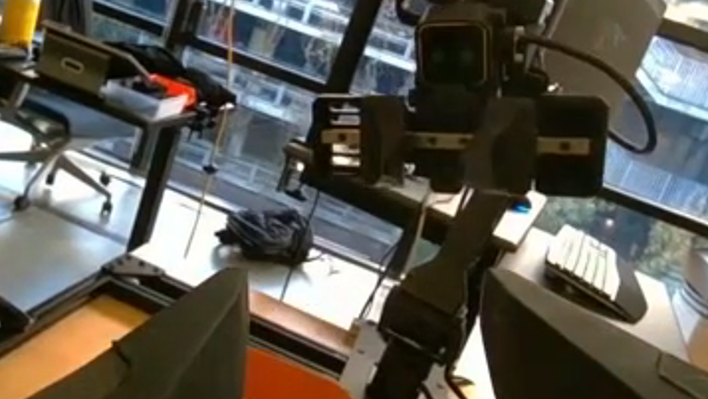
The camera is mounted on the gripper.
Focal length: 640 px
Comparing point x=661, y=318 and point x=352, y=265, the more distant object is point x=352, y=265.
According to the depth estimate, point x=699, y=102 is 3.34 meters from the camera.
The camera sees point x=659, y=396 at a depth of 0.07 meters.
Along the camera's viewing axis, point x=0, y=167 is 3.21 meters out.
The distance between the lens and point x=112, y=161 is 3.58 meters.
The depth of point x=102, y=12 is 3.59 meters.
